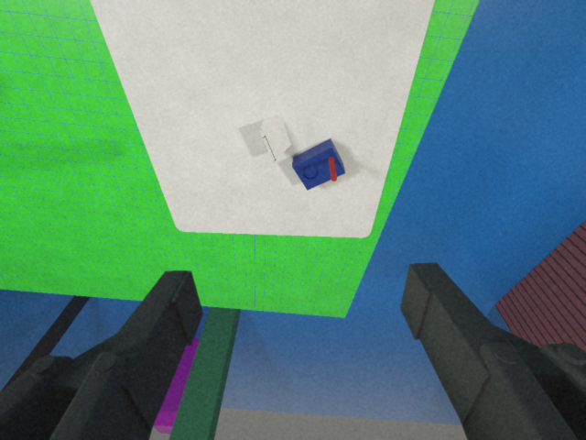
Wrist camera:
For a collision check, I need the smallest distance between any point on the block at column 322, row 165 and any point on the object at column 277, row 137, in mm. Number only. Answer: 21
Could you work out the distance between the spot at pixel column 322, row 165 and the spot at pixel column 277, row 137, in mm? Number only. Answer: 80
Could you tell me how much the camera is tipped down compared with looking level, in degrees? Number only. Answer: 49
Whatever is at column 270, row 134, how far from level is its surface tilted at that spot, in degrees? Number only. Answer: 61
